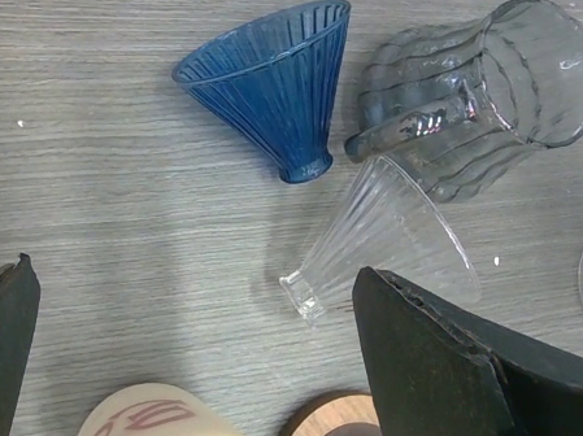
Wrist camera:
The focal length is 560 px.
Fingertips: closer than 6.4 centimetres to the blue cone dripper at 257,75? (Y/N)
N
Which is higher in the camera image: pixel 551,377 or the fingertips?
the fingertips
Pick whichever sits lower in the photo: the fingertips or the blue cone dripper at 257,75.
the fingertips
